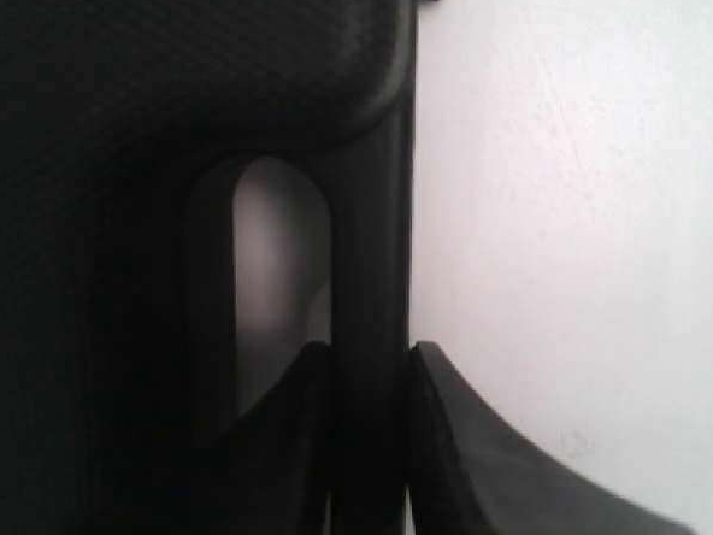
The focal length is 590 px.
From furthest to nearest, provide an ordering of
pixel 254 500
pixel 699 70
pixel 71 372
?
1. pixel 699 70
2. pixel 71 372
3. pixel 254 500

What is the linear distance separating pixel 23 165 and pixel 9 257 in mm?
13

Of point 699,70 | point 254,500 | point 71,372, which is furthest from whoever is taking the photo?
point 699,70

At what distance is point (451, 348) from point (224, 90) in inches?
3.45

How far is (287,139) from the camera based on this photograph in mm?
82

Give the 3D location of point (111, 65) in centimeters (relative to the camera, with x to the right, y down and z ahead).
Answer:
(-3.2, -2.6, 7.7)

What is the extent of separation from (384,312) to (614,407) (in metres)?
0.079

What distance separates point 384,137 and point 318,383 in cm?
4.0

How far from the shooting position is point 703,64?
0.124m

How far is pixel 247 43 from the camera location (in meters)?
0.076

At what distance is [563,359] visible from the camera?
0.457ft

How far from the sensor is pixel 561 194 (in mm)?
132

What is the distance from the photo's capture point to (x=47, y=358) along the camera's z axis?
85mm

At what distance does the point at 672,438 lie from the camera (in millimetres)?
141

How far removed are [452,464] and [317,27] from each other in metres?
0.057

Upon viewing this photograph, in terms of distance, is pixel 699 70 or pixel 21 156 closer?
pixel 21 156

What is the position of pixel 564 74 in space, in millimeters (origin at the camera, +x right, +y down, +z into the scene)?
(45, -42, 127)

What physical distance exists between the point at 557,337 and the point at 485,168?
0.043 metres

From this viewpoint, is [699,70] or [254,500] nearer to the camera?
[254,500]

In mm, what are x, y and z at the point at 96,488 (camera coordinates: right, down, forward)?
(-38, 33, 90)

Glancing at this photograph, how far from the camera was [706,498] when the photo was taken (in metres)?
0.143

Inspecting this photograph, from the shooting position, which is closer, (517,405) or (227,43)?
(227,43)

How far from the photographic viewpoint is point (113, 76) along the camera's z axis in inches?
3.04
